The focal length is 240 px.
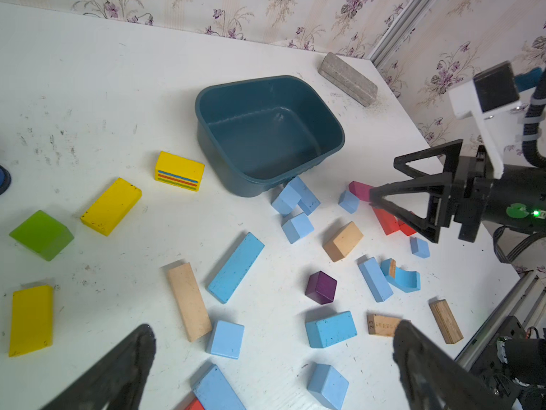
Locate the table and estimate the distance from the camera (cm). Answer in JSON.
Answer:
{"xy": [84, 96], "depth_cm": 33.5}

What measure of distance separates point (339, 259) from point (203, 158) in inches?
9.98

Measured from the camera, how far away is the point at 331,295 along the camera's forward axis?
327mm

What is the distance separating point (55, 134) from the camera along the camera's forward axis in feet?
0.984

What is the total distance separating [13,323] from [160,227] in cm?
14.1

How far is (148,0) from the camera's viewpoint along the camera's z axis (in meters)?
0.440

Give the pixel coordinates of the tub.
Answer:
(209, 153)

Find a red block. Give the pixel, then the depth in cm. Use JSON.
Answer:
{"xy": [384, 221], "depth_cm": 46.0}

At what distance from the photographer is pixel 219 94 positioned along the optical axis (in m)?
0.359

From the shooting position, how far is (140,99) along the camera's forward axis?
0.368 metres

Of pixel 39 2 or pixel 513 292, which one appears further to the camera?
pixel 513 292

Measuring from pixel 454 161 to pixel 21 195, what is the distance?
0.482m

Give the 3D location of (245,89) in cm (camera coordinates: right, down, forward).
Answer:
(-4.3, -17.4, 38.2)

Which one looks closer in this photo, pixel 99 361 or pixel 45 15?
pixel 99 361

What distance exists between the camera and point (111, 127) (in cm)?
33.2

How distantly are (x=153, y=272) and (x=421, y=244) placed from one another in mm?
464

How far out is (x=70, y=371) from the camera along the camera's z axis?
0.730ft

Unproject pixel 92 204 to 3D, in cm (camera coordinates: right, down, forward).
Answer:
(-21.0, -0.1, 28.4)

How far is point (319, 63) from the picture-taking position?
0.636m

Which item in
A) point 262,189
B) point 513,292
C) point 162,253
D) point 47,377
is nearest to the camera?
point 47,377
